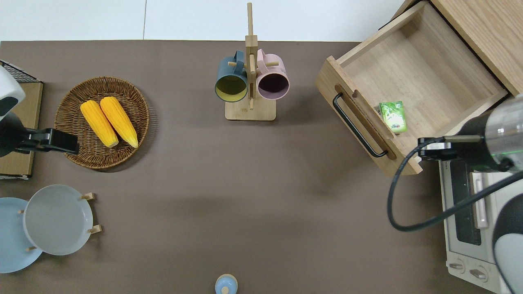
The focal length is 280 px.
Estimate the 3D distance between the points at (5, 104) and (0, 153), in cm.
9.1
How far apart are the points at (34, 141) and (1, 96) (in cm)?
10.7
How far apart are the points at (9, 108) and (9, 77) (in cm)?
3.8
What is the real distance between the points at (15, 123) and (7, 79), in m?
0.080
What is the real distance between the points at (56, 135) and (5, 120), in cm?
6.5
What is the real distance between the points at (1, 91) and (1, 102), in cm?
1.4
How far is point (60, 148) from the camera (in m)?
0.477
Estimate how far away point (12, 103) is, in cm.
35.8
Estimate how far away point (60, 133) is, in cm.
44.9
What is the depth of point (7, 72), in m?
0.361
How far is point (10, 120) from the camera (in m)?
0.398
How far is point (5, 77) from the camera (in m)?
0.354
